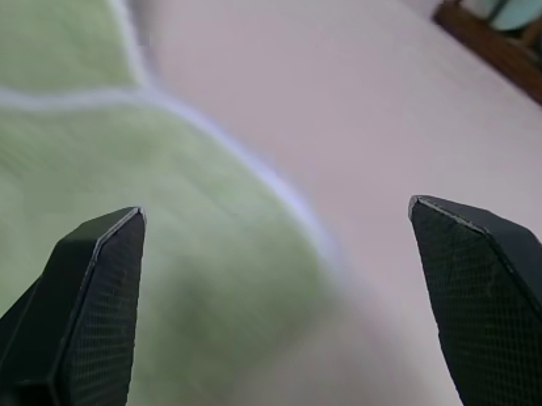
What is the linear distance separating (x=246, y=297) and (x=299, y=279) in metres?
0.025

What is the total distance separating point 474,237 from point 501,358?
0.70 inches

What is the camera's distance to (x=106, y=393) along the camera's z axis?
7.4 centimetres

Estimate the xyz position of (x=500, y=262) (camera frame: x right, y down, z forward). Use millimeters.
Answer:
(32, 8, 75)

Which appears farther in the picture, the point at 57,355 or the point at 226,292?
the point at 226,292

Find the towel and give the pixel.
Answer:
[75,206]

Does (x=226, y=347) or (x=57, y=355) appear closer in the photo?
(x=57, y=355)

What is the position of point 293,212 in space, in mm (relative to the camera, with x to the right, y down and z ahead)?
(9, 4, 225)

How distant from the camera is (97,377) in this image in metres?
0.070

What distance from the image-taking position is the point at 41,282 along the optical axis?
0.070 m

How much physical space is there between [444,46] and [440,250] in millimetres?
415

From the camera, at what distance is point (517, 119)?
405 millimetres

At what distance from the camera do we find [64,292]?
6.7 centimetres

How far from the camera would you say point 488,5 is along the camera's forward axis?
0.447m

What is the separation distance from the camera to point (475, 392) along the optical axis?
0.081m

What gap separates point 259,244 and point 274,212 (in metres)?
0.020

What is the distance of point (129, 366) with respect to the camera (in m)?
0.087
